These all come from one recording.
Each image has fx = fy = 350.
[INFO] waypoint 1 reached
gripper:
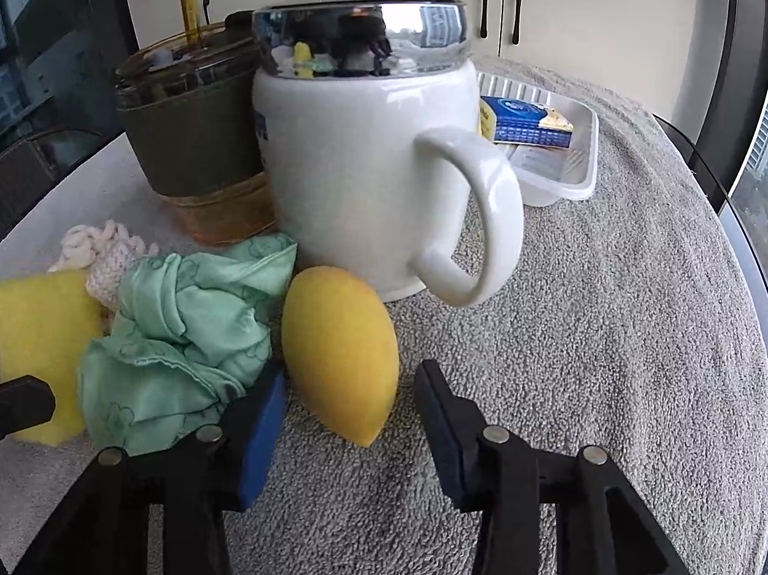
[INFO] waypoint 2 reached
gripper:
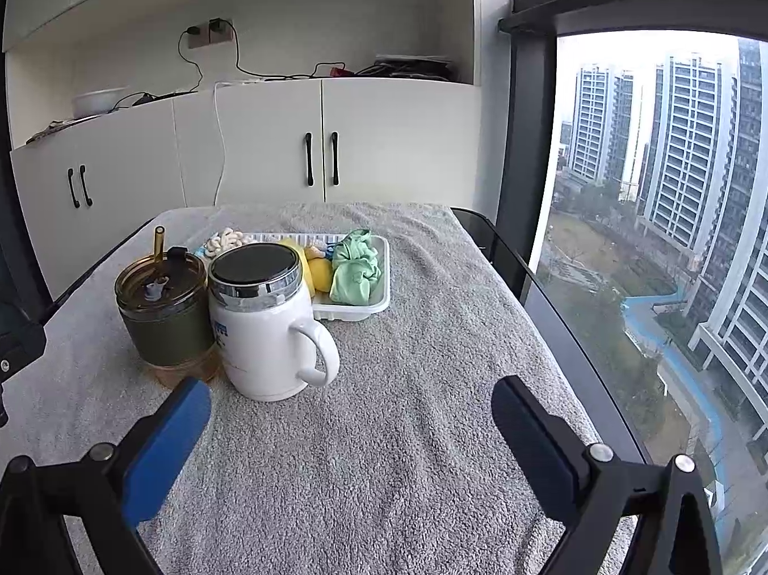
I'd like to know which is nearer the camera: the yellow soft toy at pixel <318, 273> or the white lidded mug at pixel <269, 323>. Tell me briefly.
Pretty sure it's the white lidded mug.

